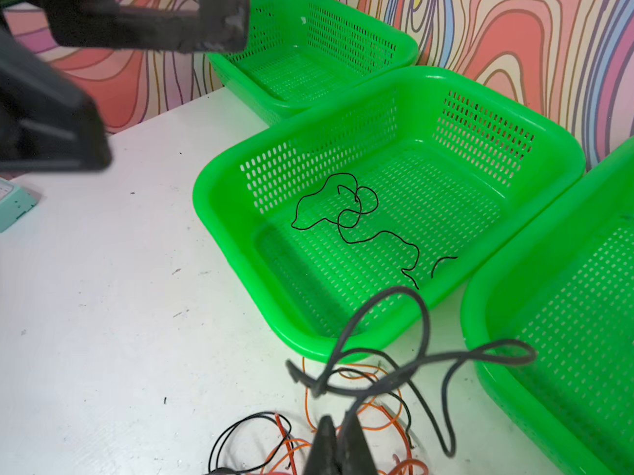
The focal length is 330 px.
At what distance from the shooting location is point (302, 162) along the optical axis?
16.71 inches

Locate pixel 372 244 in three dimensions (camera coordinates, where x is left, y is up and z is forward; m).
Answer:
(-0.067, -0.009, 0.395)

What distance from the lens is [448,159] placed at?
46.7 cm

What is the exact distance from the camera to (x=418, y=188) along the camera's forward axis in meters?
0.445

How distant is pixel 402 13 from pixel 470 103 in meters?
0.254

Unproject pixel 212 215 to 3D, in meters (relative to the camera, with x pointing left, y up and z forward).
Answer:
(0.099, 0.019, 0.319)

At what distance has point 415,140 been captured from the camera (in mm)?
499

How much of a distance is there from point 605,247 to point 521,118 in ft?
0.569

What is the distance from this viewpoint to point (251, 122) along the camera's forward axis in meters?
0.576

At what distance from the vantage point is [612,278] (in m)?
0.342

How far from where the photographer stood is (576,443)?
185mm

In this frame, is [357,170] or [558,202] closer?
[558,202]

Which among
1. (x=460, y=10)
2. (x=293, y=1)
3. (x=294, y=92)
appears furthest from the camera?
(x=293, y=1)

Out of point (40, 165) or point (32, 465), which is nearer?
point (40, 165)

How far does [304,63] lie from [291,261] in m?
0.465

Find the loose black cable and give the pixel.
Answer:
(371, 239)

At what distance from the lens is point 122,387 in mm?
327

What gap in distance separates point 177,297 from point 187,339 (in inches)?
2.15
